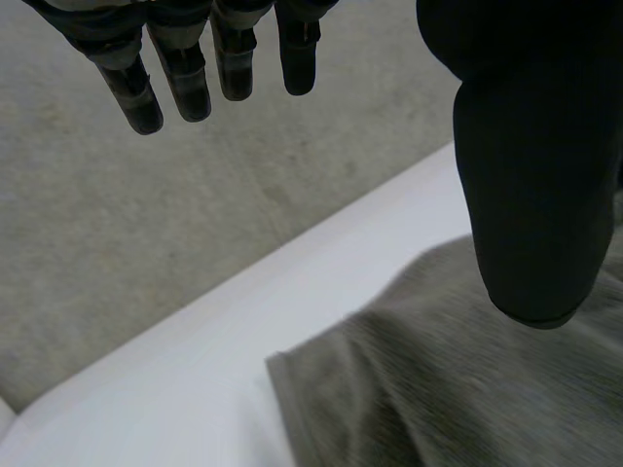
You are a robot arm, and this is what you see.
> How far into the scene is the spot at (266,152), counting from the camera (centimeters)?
78.3
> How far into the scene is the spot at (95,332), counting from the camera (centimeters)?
69.9
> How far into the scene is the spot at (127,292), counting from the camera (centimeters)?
71.2
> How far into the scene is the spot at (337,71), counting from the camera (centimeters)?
82.3
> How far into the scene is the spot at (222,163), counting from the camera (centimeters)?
75.3
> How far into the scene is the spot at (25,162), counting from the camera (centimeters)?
63.3
